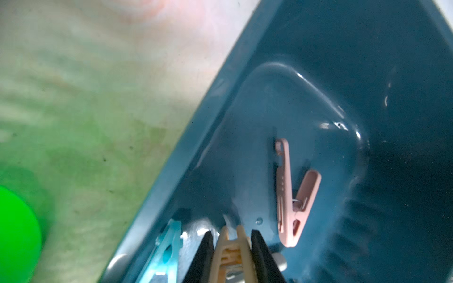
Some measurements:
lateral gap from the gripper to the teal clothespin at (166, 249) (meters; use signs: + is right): -0.040
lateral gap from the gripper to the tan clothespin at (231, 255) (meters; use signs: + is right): +0.001
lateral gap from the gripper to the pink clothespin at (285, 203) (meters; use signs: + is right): +0.042
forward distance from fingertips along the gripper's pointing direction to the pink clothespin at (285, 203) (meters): 0.027
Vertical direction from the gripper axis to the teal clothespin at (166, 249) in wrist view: down
